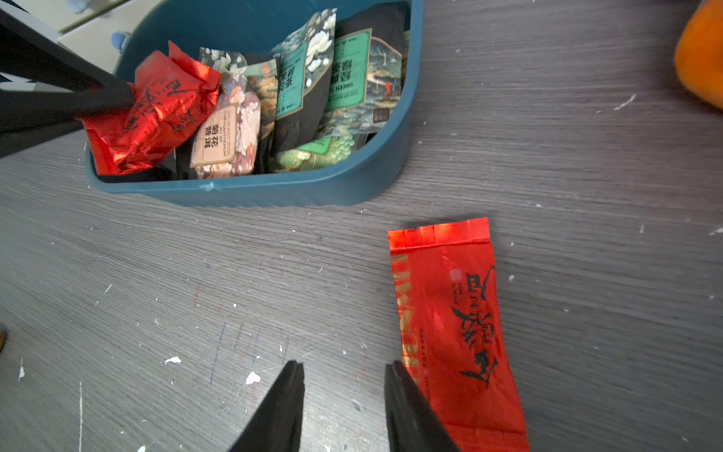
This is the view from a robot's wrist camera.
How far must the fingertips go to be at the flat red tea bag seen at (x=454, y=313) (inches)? 2.5 inches
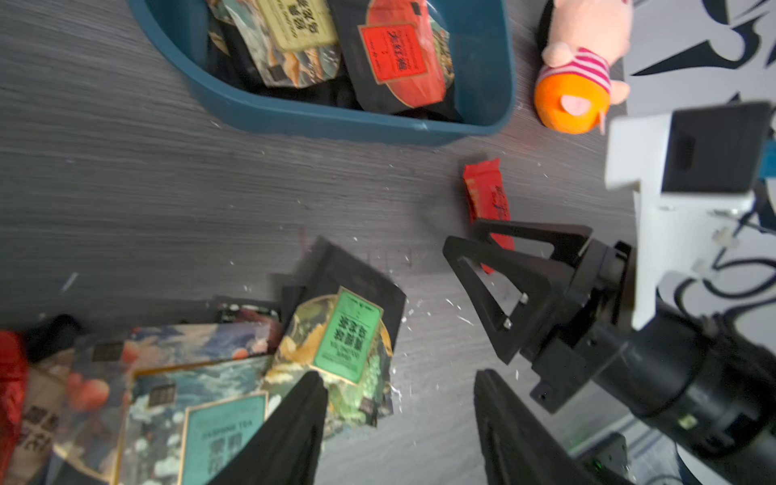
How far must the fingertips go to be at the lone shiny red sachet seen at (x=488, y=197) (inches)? 9.0 inches
